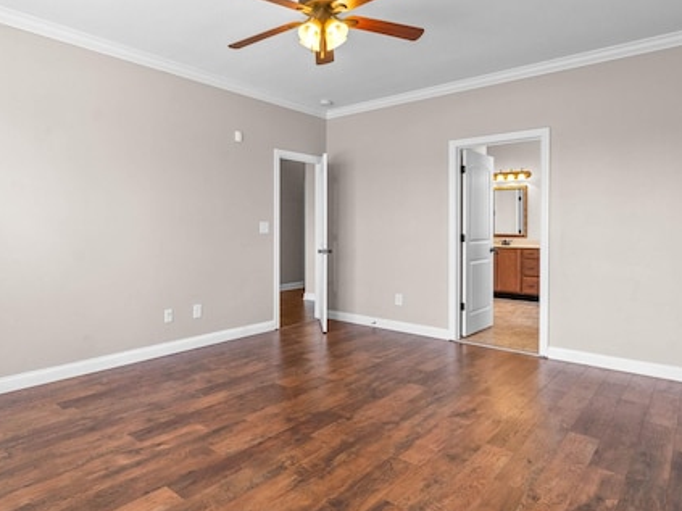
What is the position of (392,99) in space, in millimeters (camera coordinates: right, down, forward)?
(574, -1790, 5403)

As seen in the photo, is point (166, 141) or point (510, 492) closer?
point (510, 492)

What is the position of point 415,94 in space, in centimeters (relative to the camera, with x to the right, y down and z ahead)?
(80, -178, 524)

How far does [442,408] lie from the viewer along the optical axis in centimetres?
330

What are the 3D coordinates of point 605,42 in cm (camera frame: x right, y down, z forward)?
(212, -172, 393)

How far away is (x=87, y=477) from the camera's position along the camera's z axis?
229cm

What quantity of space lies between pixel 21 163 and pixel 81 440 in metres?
2.01

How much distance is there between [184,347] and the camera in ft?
14.7

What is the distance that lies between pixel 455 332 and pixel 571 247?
1442 mm

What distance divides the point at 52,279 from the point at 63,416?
3.58 ft

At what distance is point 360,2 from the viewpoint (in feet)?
8.21

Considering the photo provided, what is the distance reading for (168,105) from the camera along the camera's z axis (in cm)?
423

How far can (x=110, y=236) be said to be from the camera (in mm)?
3858

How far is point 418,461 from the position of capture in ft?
8.42

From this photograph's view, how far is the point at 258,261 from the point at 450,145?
240cm

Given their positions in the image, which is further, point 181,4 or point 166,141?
point 166,141

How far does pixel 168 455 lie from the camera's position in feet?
8.32

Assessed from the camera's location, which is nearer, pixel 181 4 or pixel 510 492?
pixel 510 492

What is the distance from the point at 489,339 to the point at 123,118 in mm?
4188

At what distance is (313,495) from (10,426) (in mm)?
1940

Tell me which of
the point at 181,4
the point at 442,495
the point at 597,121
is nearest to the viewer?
the point at 442,495

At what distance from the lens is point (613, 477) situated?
8.17 ft

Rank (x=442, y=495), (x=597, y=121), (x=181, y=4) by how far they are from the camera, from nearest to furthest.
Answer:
1. (x=442, y=495)
2. (x=181, y=4)
3. (x=597, y=121)
